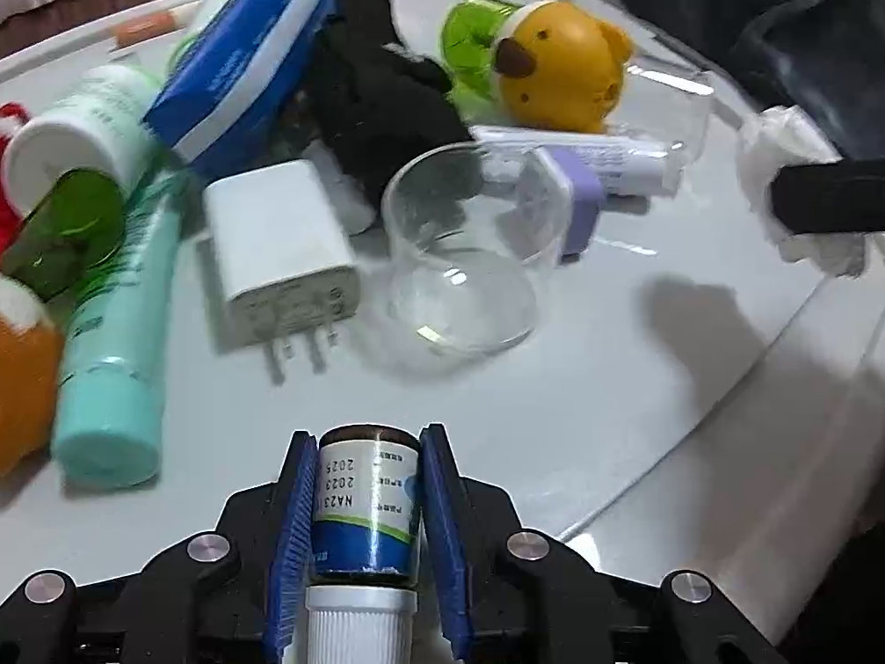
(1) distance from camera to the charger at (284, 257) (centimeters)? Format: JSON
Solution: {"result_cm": 14.8}
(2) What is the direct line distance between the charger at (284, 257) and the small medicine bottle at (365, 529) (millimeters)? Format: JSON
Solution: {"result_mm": 79}
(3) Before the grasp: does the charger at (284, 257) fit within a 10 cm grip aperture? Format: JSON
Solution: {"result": true}
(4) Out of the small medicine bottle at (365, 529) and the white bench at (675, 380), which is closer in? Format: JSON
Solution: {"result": "small medicine bottle"}
